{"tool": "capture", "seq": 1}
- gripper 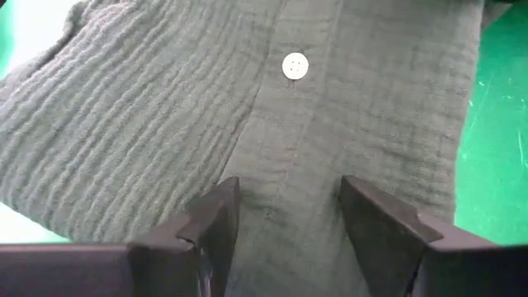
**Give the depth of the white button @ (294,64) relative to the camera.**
116 mm

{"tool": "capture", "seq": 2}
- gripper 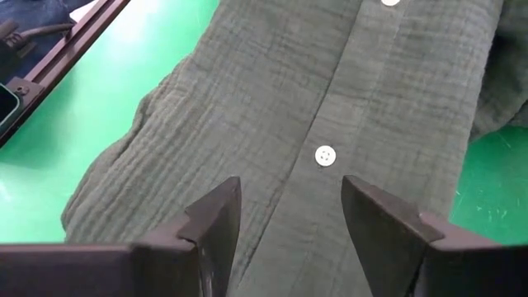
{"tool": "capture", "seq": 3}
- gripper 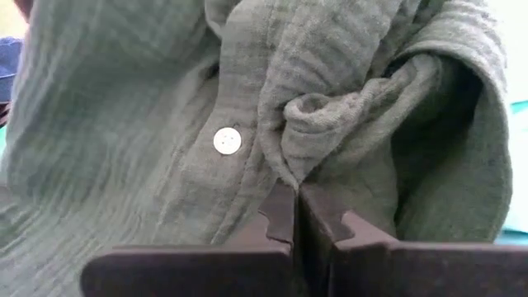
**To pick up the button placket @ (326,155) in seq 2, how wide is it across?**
11 mm

